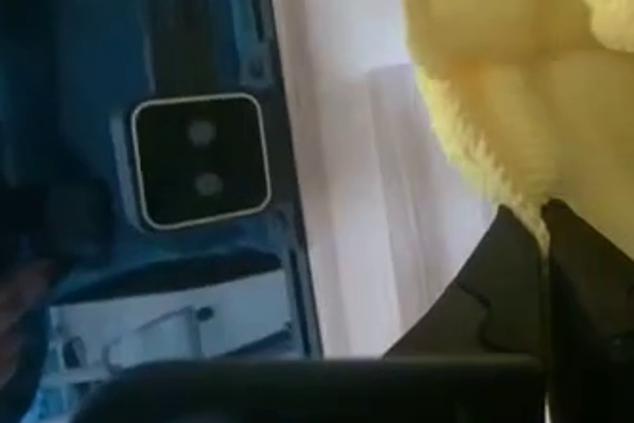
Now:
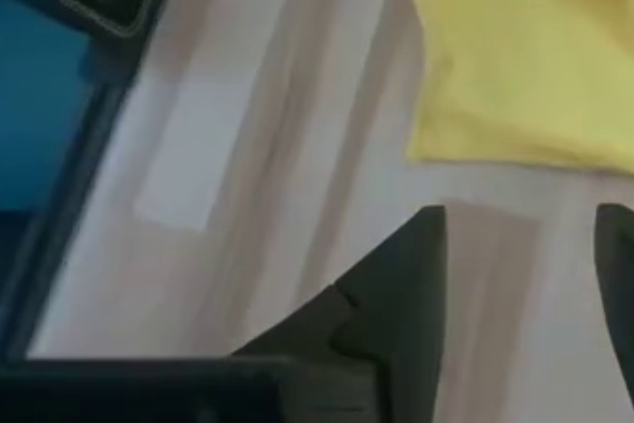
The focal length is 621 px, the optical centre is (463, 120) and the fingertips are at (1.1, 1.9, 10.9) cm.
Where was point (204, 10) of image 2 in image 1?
[318, 131]
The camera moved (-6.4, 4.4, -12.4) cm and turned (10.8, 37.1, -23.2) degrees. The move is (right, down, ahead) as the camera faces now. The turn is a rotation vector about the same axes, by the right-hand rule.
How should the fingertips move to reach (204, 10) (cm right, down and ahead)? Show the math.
Match in image 1: (318, 131)
Lens distortion: small
Without the rotation = (318, 131) rotated by (-10.8, -37.1, 23.2) degrees = (-293, 84)
Disparity in x = -293 − 204 = -497 px
Pixels from centre = -293 − 463 = -756 px
Depth = (focal length × move right − pixels from centre × move ahead) ÷ disparity = (621 × (-6.4) − (-756) × (-12.4)) ÷ (-497) = (-3974.4 − 9374.4) ÷ (-497) = -13348.8 ÷ (-497) = 26.9 cm
Right of the camera = (x − centre x) × depth ÷ focal length = (204 − 463) × 26.9 ÷ 621 = -11.2 cm
Down from the camera = (y − centre y) × depth ÷ focal length = (10 − 120) × 26.9 ÷ 621 = -4.8 cm
Offset = (right, down, depth) − fingertips = (-11.2, -4.8, 26.9) − (1.1, 1.9, 10.9) = (-12.3, -6.7, 16.0) cm
Is that point where the fingertips would close? no
